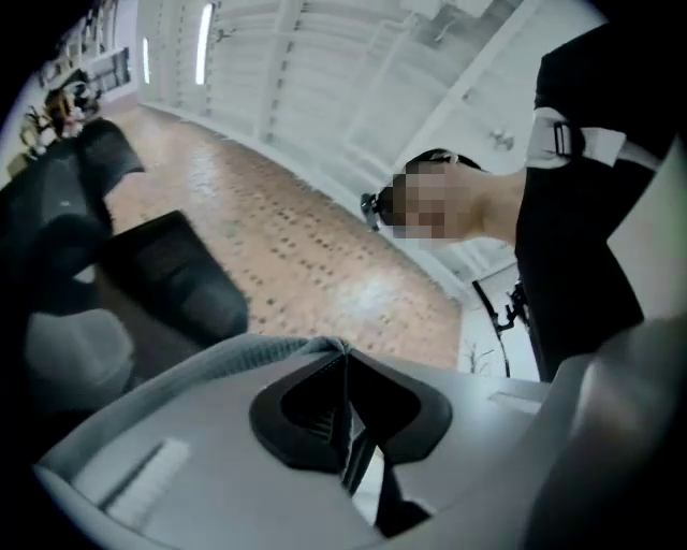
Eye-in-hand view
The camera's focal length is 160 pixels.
What's the z-distance of pixel 388,330 from the camera in m?
1.22 metres
Camera distance of pixel 334,256 in m?
1.31 metres
From the viewpoint of this shot, is pixel 287,236 under 1.6 metres away? Reply YES or NO.
YES
What's the camera's distance to pixel 435,332 in m?
1.43 metres
Is pixel 456,365 more distant from the camera than 0.6 metres? Reply YES or NO.
YES
Using depth, how far is pixel 334,256 from pixel 435,332 in m?
1.24 metres
Please compute the straight-line distance between pixel 252,144 and pixel 388,330. In m, please.
2.56 metres
